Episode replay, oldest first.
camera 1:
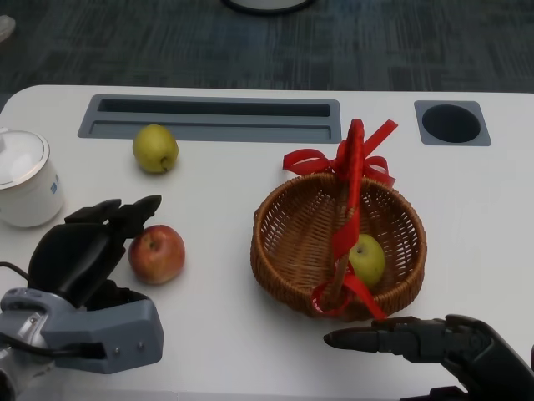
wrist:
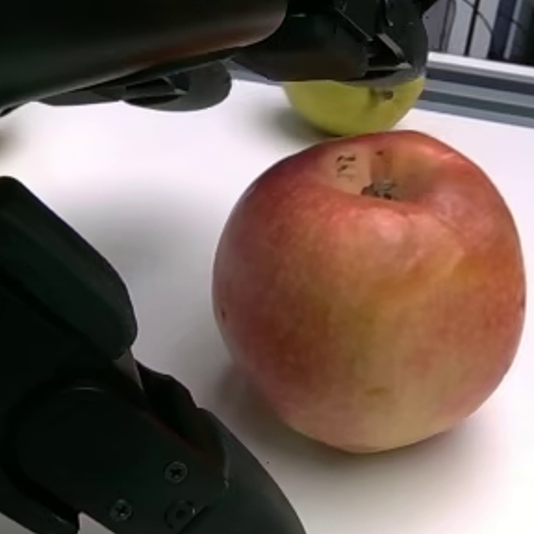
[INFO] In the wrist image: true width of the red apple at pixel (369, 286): 0.061 m.
